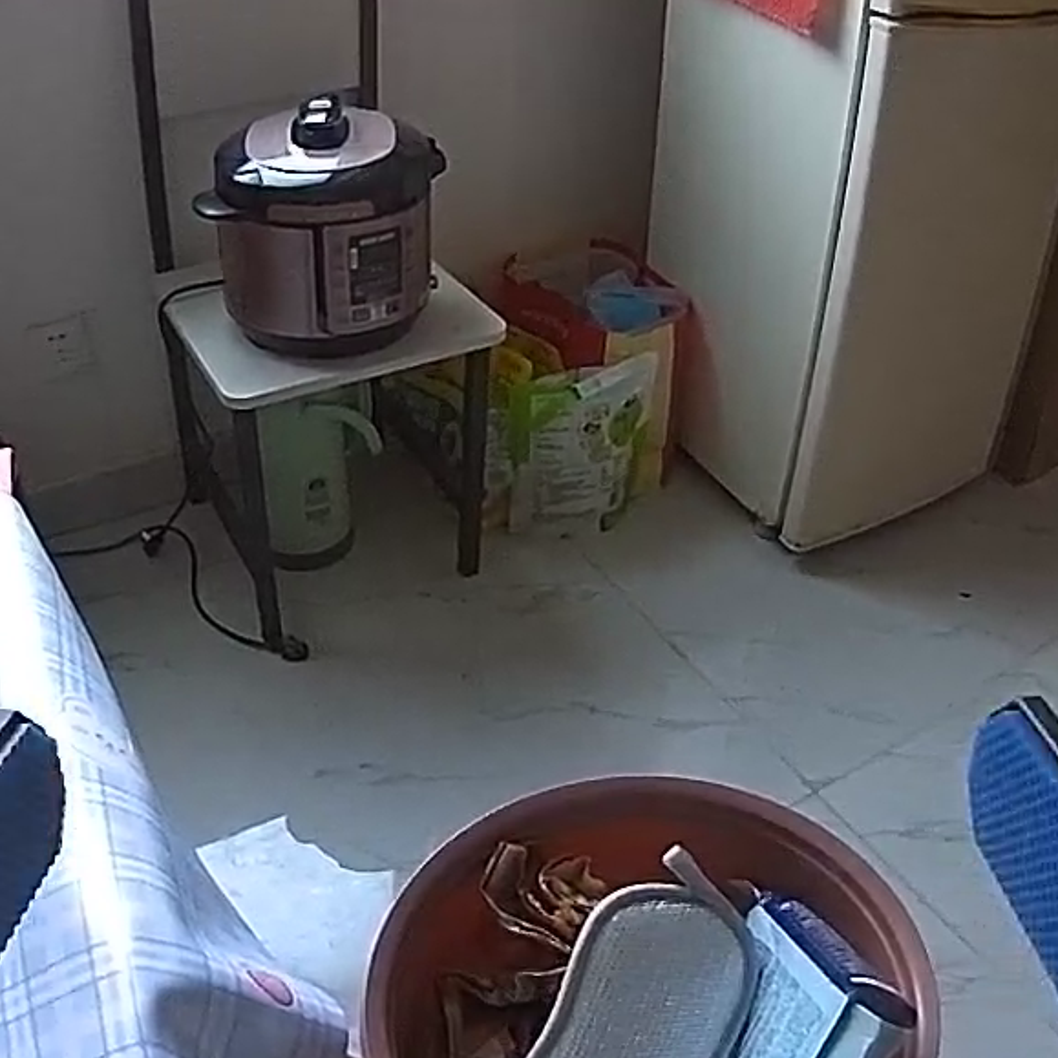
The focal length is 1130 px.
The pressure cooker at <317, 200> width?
Around 0.29 m, I'd say.
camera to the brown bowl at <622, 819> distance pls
Around 0.54 m.
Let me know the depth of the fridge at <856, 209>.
Roughly 1.41 m.
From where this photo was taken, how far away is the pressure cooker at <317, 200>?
Approximately 1.27 m.
